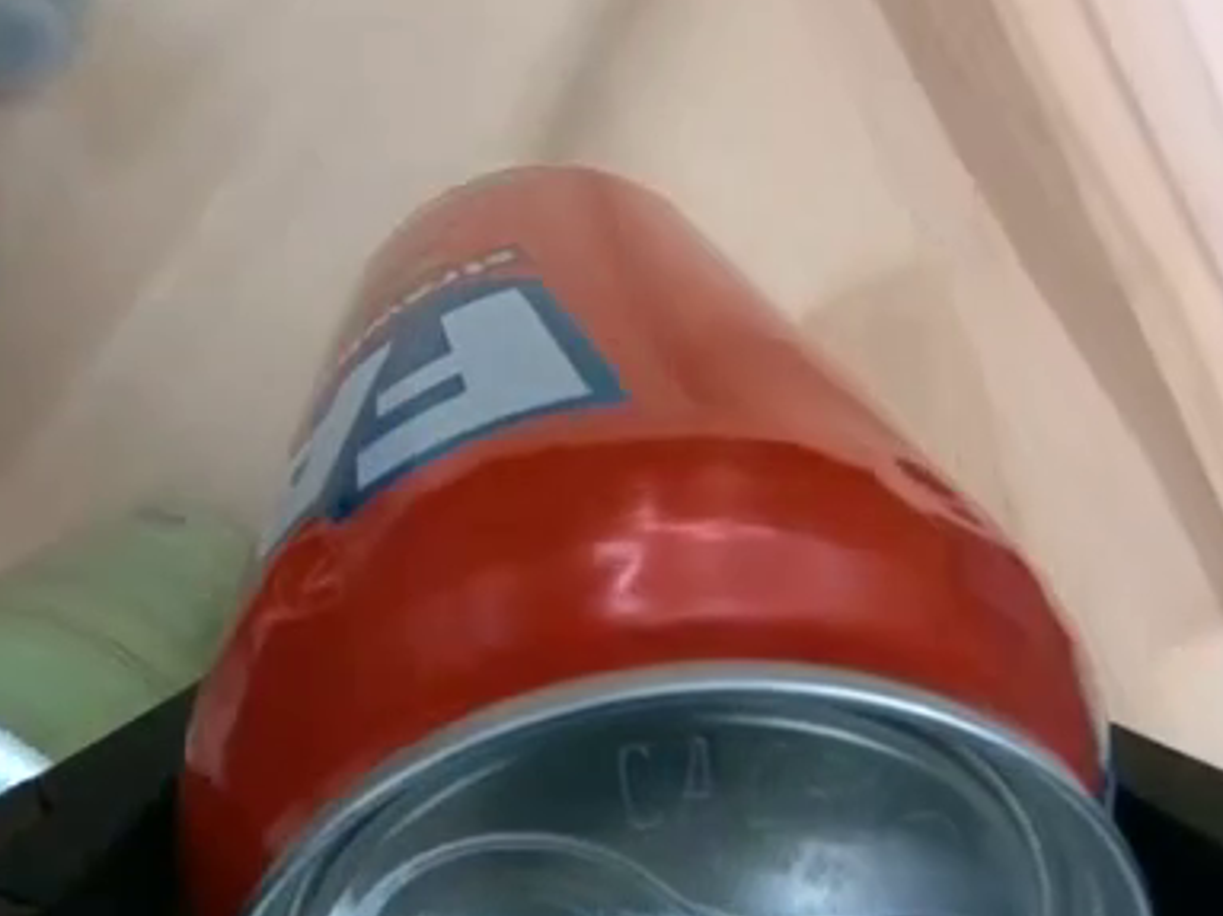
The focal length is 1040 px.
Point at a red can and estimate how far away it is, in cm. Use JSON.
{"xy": [640, 697], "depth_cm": 6.0}
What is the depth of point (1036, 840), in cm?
6.7
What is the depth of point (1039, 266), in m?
0.297
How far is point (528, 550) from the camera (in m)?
0.064
